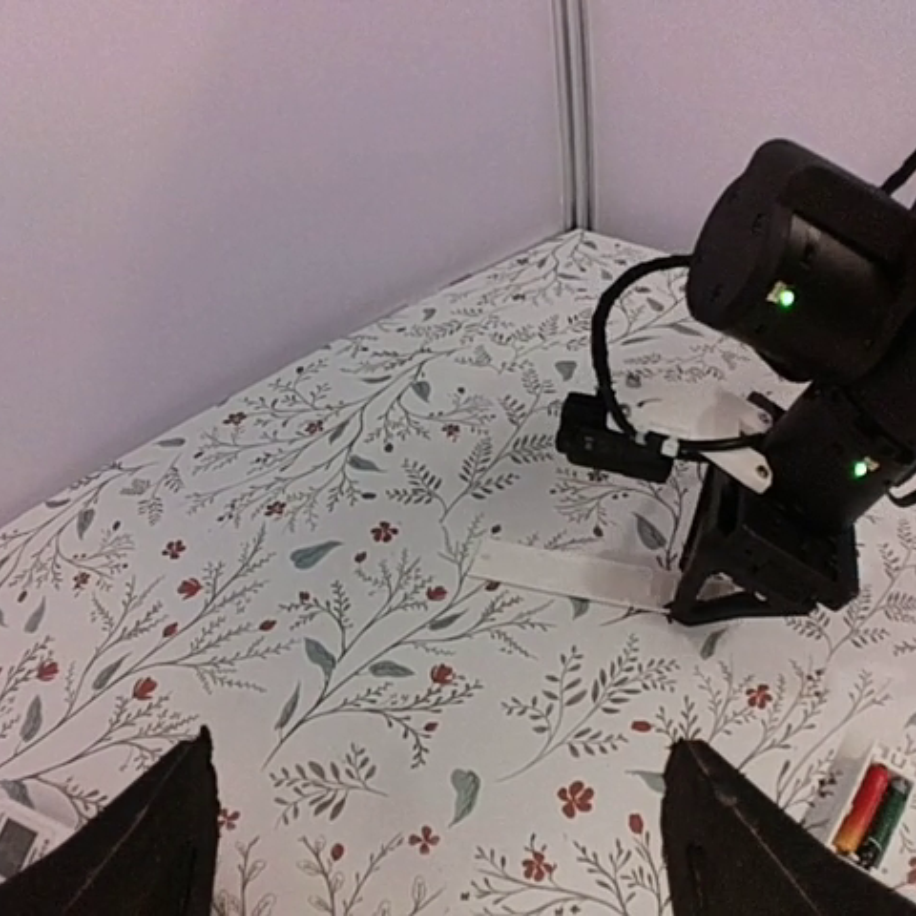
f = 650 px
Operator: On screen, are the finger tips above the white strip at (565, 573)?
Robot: No.
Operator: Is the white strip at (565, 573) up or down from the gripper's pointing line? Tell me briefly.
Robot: It's down in the gripper's frame.
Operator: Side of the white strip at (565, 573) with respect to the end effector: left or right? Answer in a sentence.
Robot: For alignment with the white strip at (565, 573), the direction of travel is right.
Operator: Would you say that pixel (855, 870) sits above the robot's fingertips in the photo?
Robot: No.
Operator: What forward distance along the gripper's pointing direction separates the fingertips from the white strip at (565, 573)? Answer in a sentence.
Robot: For the fingertips to be even with the white strip at (565, 573), the arm must advance 23.1 centimeters.
